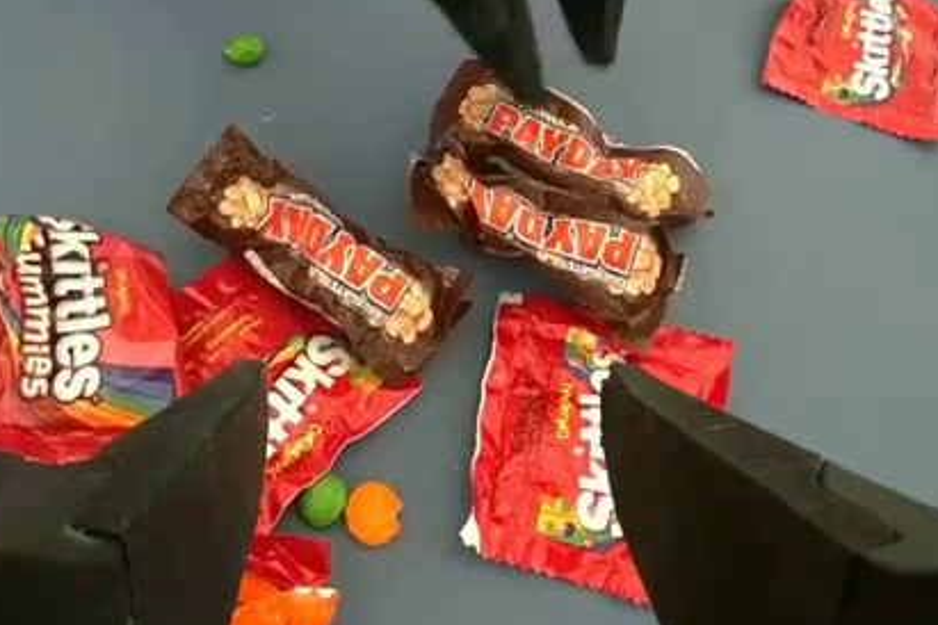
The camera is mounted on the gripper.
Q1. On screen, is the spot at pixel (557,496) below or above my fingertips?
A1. below

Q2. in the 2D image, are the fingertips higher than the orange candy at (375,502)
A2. yes

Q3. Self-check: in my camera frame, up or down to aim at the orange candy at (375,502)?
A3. down

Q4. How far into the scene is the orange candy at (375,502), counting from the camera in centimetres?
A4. about 20.0 cm

